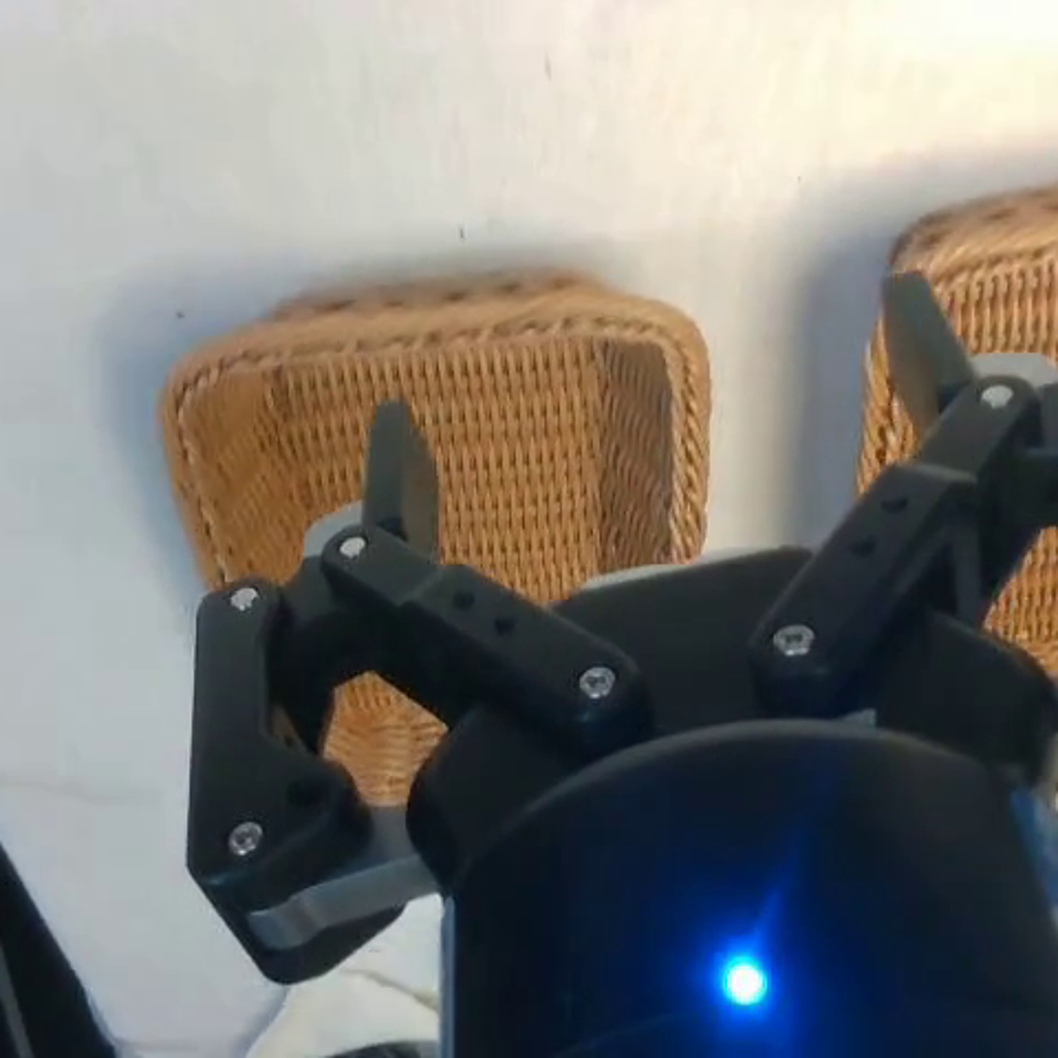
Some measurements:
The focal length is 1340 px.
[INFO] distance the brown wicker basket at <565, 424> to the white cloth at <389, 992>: 0.480 metres
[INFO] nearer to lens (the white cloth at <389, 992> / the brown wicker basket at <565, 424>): the brown wicker basket
